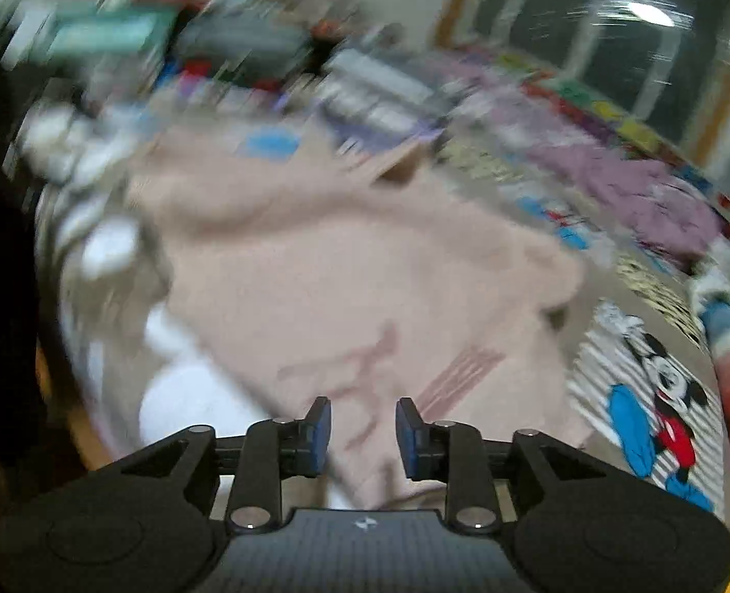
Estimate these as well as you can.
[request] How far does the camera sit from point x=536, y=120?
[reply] It's about 1393 millimeters away.
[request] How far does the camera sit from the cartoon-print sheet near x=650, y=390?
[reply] It's about 378 millimeters away.
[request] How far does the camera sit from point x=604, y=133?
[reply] It's about 1387 millimeters away.
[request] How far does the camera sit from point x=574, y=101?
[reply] It's about 1415 millimeters away.
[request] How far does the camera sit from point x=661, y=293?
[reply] It's about 714 millimeters away.
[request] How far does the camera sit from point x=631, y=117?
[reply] It's about 1269 millimeters away.
